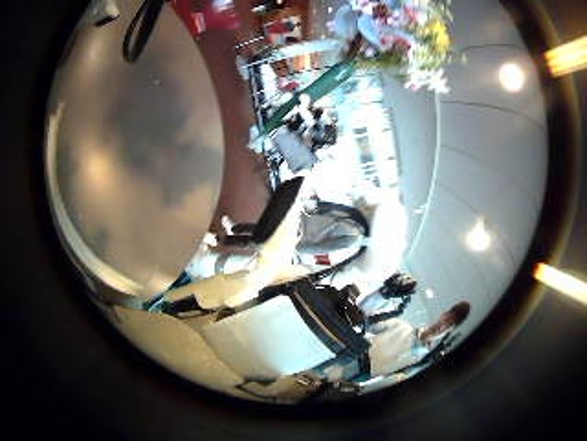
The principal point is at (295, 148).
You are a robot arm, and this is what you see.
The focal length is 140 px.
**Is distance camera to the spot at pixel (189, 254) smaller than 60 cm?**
yep

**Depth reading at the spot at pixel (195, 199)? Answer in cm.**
approx. 37.4 cm

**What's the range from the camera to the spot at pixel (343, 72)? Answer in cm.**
approx. 23.1 cm

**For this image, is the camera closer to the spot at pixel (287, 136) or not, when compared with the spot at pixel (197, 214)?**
yep

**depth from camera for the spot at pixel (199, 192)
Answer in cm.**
approx. 39.8 cm

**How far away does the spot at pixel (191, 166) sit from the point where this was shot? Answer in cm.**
approx. 39.2 cm

